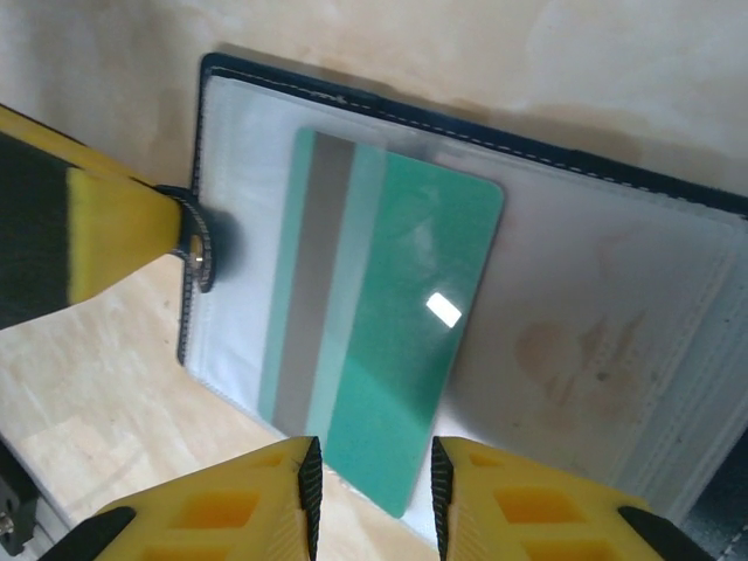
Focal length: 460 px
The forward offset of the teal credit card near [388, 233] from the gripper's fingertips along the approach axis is 3.5 cm.
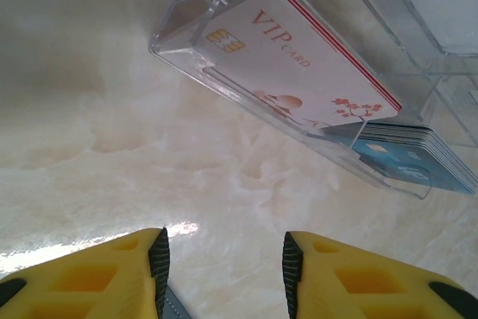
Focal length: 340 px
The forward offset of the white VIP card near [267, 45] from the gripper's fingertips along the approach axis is 4.2 cm.
